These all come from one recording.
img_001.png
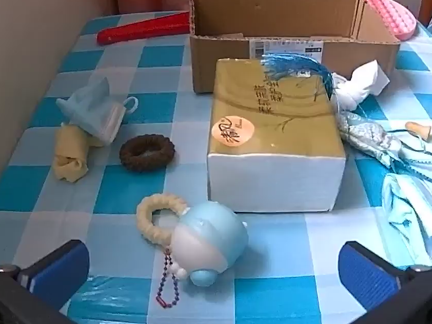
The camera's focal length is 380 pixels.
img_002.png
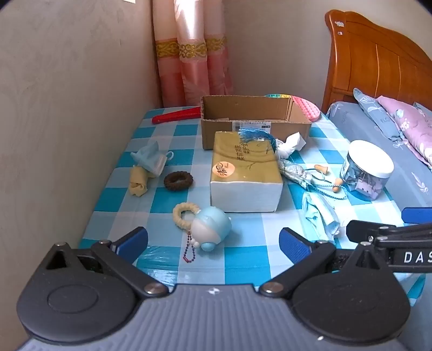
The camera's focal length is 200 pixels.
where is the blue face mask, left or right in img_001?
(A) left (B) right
(A) left

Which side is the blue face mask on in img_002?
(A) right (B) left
(B) left

